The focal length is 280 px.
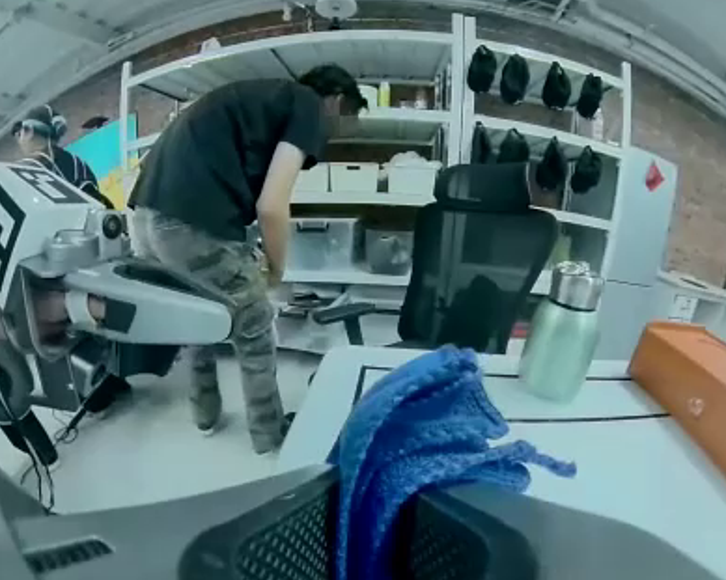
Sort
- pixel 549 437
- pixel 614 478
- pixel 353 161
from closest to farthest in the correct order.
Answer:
pixel 614 478
pixel 549 437
pixel 353 161

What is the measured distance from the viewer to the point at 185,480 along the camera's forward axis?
946 mm

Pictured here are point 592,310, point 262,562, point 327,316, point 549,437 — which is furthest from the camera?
point 327,316

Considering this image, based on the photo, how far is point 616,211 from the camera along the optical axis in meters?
1.287

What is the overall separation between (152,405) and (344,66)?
2393 millimetres

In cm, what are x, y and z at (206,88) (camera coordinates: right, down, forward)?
(-111.8, -147.1, 170.4)

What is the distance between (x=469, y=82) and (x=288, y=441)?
1.649 meters

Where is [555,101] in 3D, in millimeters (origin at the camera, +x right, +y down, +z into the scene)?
(973, -1015, 1173)

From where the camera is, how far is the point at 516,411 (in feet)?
0.791

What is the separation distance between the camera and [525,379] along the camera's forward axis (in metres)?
0.277

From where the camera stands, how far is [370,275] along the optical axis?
1548mm

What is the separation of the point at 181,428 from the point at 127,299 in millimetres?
1548

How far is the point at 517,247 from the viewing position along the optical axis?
79.3 cm

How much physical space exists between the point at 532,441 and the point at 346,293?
4.871 feet

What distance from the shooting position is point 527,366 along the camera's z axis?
0.275 metres

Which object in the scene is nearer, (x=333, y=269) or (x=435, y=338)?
(x=435, y=338)

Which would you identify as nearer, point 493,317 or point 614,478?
point 614,478

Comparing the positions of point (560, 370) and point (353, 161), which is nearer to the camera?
point (560, 370)

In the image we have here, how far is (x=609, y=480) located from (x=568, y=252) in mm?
1887

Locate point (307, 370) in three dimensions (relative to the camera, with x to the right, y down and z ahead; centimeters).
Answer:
(-33.6, 47.1, 160.8)

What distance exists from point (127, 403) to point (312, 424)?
1.889 m

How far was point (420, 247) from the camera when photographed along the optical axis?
1057 mm

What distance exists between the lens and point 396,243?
149.4cm
